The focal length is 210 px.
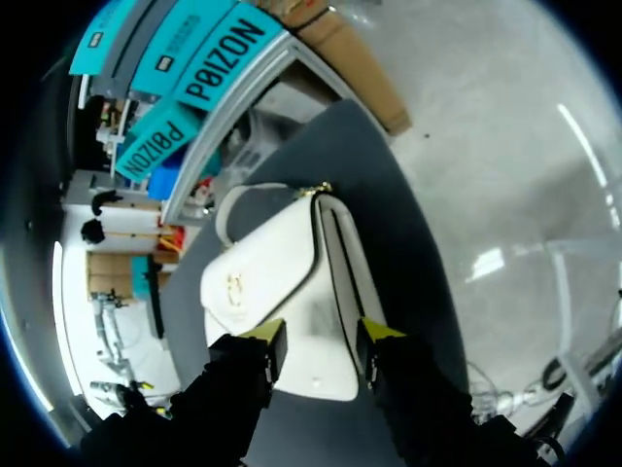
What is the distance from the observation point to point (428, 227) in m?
0.130

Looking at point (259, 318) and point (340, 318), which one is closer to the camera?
point (340, 318)

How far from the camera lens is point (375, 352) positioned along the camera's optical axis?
2.96 inches

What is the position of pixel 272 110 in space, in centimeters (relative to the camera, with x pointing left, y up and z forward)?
(23.9, 64.7, 84.8)

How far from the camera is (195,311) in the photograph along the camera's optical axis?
1.291 ft

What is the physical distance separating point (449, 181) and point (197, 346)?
102.0 cm

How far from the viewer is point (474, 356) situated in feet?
1.894

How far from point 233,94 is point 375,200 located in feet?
1.799

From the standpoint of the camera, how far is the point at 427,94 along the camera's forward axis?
72.3cm

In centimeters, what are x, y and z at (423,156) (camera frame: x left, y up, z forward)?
(-44.5, 37.4, 76.7)

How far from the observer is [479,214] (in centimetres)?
62.3

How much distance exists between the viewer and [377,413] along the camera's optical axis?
0.134 m

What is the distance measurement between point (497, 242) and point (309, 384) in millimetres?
828

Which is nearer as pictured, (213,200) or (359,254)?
(359,254)

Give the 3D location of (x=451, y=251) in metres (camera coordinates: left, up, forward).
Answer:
(-0.511, -0.037, 0.696)

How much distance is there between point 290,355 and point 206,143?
0.689 m

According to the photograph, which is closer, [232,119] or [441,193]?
[232,119]

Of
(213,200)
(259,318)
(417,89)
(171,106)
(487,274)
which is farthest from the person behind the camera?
(213,200)

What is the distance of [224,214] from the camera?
11.26 inches

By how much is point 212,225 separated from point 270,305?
0.272m

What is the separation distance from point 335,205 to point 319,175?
0.196 ft

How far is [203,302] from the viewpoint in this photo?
206 millimetres

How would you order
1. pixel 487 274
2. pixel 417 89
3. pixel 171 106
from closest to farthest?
pixel 171 106
pixel 487 274
pixel 417 89
